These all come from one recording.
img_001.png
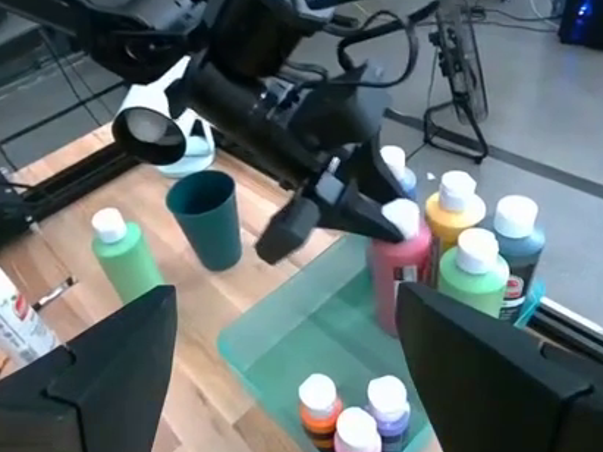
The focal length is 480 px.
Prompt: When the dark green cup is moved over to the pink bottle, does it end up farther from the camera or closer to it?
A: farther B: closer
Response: B

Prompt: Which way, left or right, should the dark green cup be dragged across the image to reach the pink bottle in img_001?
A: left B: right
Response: B

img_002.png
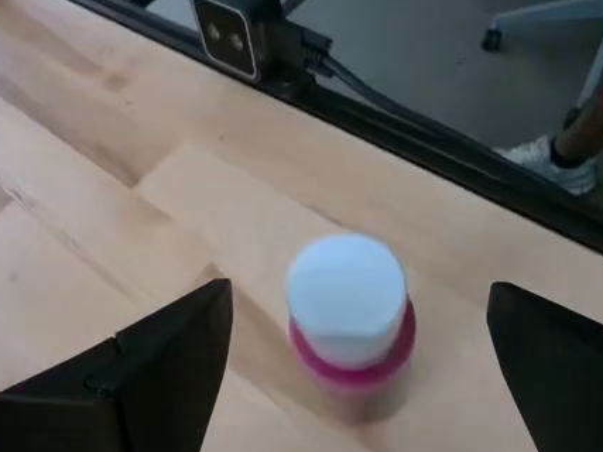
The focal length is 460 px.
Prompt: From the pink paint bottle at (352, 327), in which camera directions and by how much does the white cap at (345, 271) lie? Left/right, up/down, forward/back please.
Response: 0.0 inches to the left, 0.5 inches up, 0.2 inches forward.

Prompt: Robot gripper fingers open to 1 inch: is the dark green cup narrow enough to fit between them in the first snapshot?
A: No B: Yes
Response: A

